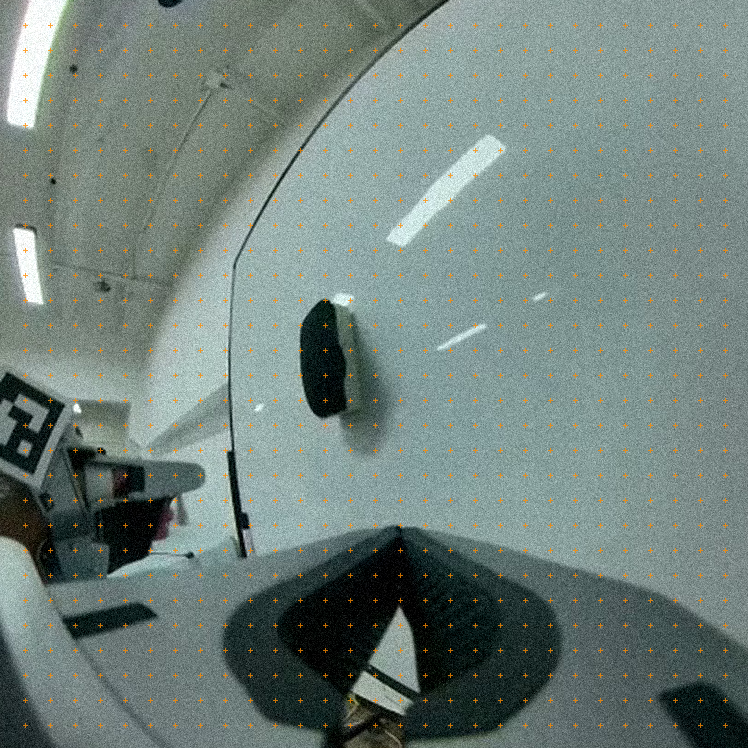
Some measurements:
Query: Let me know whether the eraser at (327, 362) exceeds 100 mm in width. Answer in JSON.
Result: {"answer": false}
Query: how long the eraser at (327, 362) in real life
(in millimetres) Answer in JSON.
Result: {"answer_mm": 111}
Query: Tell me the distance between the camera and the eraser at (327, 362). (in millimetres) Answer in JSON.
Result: {"answer_mm": 247}
